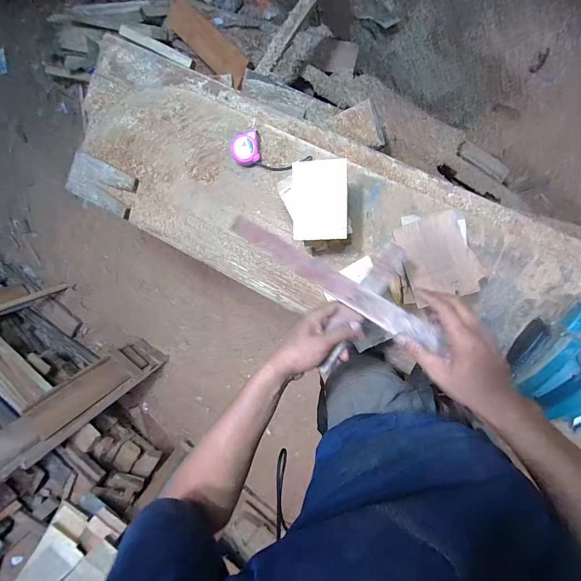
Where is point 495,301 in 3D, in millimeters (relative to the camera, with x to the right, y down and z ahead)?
(440, 24, 669)

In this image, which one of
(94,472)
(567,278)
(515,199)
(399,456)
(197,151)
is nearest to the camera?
(399,456)

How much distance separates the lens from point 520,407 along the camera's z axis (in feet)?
1.066

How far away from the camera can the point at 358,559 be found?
0.213 meters

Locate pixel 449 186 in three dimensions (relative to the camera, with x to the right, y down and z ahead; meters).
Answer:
(0.349, -0.227, 0.684)

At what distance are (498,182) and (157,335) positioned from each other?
1625mm

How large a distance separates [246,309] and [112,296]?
757 mm

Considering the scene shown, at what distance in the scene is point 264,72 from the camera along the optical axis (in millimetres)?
902

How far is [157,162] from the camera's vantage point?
82.5 cm

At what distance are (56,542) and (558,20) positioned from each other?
2.755 meters

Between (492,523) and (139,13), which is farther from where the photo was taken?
(139,13)

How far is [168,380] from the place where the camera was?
62.91 inches

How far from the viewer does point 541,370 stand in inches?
23.20

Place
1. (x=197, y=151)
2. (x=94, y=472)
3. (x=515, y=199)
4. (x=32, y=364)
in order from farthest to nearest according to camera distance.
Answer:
(x=32, y=364) → (x=94, y=472) → (x=515, y=199) → (x=197, y=151)

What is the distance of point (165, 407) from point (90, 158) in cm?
123.9

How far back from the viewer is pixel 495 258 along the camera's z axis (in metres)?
0.661

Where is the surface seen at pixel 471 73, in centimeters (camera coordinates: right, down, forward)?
(78.0, -93.9, 134.9)

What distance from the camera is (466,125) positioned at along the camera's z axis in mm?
1408

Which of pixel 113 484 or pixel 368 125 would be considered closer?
pixel 368 125

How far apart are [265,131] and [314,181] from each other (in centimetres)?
24.1

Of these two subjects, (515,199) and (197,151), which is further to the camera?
(515,199)

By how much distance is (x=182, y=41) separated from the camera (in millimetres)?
1219

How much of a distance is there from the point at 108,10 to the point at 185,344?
144.7cm
